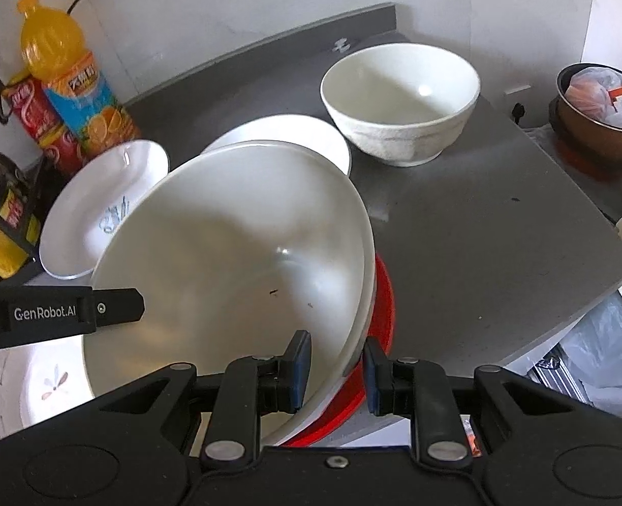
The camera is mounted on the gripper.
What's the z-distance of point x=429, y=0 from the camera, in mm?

502 millimetres

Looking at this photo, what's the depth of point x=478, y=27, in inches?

22.2 inches

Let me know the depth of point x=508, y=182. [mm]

315 millimetres

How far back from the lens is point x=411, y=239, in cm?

30.8 centimetres

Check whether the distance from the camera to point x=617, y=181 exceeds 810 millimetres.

no

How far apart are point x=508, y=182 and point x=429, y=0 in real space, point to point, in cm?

39.7 centimetres

